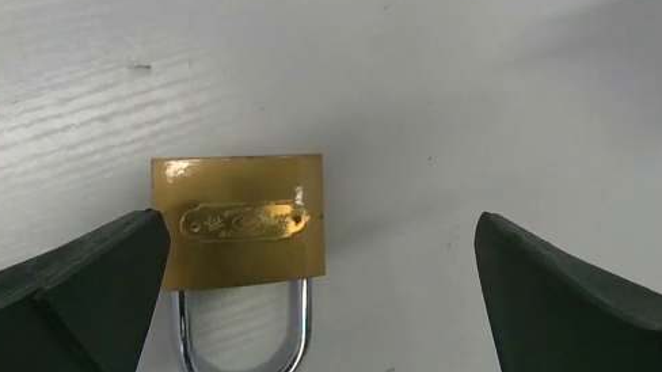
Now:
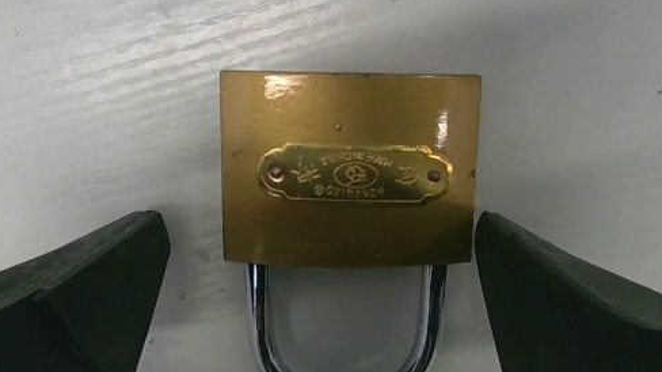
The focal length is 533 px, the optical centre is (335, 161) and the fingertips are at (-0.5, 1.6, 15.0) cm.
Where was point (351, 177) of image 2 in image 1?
[244, 224]
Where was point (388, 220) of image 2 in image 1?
[270, 251]
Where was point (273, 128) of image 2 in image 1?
[190, 195]
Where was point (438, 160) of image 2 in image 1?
[299, 209]
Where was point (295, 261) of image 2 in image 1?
[210, 285]
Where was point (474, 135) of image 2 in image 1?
[320, 191]
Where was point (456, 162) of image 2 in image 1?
[310, 209]
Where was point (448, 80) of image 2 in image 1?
[300, 158]
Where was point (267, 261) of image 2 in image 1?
[190, 286]
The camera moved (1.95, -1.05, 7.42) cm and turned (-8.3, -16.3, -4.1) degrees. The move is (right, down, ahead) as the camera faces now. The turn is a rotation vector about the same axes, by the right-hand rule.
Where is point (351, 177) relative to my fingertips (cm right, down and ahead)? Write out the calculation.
In image 1: (244, 224)
Lens distortion: small
Without the rotation = (244, 224) rotated by (8.3, 16.3, 4.1) degrees = (396, 145)
Disparity in x = 396 − 351 = 45 px
Pixels from centre = 396 − 335 = 61 px
Depth = (focal length × move right − pixels from centre × move ahead) ÷ disparity = (533 × 1.95 − 61 × 7.42) ÷ 45 = (1039.35 − 452.62) ÷ 45 = 586.73 ÷ 45 = 13.0 cm
Right of the camera = (x − centre x) × depth ÷ focal length = (351 − 335) × 13.0 ÷ 533 = 0.4 cm
Down from the camera = (y − centre y) × depth ÷ focal length = (177 − 161) × 13.0 ÷ 533 = 0.4 cm
From the fingertips = (right, down, depth) − fingertips = (0.4, 0.4, 13.0) − (-0.5, 1.6, 15.0) = (0.9, -1.2, -2.0) cm
Between the fingers? no
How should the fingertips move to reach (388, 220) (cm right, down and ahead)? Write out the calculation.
In image 1: (270, 251)
Lens distortion: small
Without the rotation = (270, 251) rotated by (8.3, 16.3, 4.1) degrees = (419, 173)
Disparity in y = 173 − 220 = -47 px
Pixels from centre = 173 − 161 = 12 px
Depth = (focal length × move down − pixels from centre × move ahead) ÷ disparity = (533 × (-1.05) − 12 × 7.42) ÷ (-47) = (-559.65 − 89.04) ÷ (-47) = -648.69 ÷ (-47) = 13.8 cm
Right of the camera = (x − centre x) × depth ÷ focal length = (388 − 335) × 13.8 ÷ 533 = 1.4 cm
Down from the camera = (y − centre y) × depth ÷ focal length = (220 − 161) × 13.8 ÷ 533 = 1.5 cm
From the fingertips = (right, down, depth) − fingertips = (1.4, 1.5, 13.8) − (-0.5, 1.6, 15.0) = (1.9, -0.1, -1.2) cm
Between the fingers? yes
